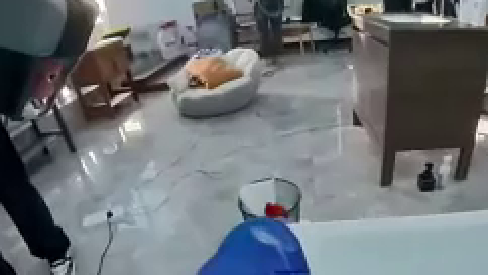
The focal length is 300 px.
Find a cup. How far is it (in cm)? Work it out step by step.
Pixel: (267, 201)
Edge pixels: (239, 195), (301, 200)
Apparent size = √((301 - 239)² + (200 - 195)²) = 62 px
Real size ≈ 24.3 cm
Depth = focal length · real size / apparent size = 300 · 24.3 / 62 = 117.6 cm
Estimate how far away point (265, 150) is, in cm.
200.0
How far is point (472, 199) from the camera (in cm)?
128.2
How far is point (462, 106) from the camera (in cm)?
120.3
